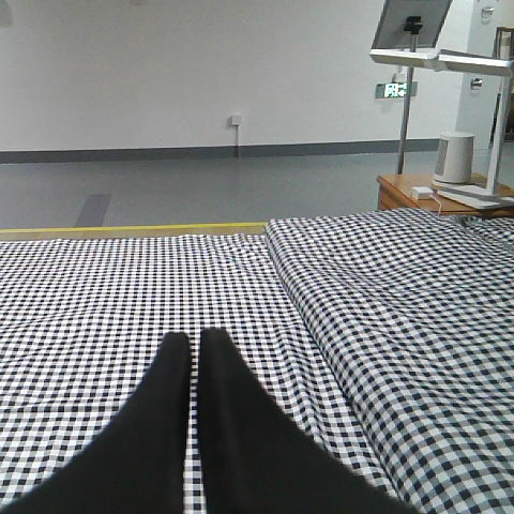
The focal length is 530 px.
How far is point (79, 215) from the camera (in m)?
3.343
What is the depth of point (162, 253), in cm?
142.5
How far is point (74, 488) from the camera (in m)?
0.063
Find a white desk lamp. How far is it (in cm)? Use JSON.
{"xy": [441, 58], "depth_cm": 152.8}
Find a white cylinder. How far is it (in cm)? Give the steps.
Position in the image: (455, 156)
Endpoints: (452, 183), (454, 132)
Size in pixels = sqrt((454 - 452)^2 + (183 - 132)^2) = 51 px
Real size: about 18.1 cm
Distance from the camera = focal length * real size / size in pixels = 530 * 18.1 / 51 = 188.1 cm
